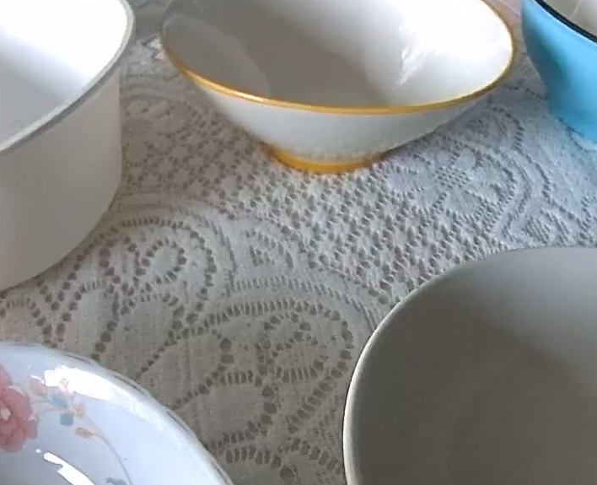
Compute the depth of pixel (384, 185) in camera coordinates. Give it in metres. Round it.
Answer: I'd say 0.29 m.
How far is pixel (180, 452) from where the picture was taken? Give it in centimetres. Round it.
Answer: About 16 cm.
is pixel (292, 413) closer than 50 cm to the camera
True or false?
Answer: true
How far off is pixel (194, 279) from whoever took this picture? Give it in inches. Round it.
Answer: Estimated at 10 in.
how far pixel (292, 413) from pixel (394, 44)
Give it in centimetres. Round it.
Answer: ~20 cm
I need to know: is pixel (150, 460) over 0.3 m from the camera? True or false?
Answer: false
